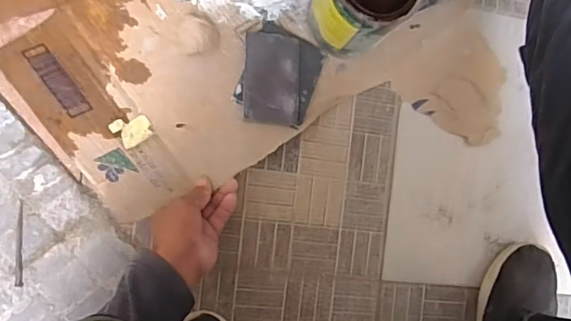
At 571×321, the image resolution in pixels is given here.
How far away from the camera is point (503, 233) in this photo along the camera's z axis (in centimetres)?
72.9

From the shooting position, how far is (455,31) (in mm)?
686

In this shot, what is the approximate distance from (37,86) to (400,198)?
0.478 meters

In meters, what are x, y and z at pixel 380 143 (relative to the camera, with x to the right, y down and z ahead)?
(0.136, -0.022, 0.697)

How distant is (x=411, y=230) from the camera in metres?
0.696

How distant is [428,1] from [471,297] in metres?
0.426

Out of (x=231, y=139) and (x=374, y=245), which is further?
(x=374, y=245)

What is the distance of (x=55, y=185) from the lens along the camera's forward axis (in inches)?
24.04

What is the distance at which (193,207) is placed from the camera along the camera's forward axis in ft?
1.782

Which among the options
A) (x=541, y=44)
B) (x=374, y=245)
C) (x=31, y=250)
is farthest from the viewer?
(x=374, y=245)

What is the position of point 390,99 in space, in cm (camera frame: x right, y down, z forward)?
(14.9, -8.2, 70.0)

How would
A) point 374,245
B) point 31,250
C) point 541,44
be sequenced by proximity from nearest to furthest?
point 541,44
point 31,250
point 374,245

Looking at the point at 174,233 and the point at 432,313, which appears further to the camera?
the point at 432,313

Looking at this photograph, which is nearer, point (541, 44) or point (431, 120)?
point (541, 44)

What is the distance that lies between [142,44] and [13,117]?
0.176 meters

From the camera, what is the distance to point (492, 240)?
2.355 feet

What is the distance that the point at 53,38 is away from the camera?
61.7 cm

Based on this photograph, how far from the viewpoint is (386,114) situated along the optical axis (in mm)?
699

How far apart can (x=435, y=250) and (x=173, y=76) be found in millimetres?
431

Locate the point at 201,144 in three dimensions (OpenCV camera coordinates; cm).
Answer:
(-10.1, -1.7, 61.6)

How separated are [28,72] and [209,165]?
226 millimetres

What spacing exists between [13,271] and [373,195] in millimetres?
469

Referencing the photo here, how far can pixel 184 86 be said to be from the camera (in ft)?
2.073
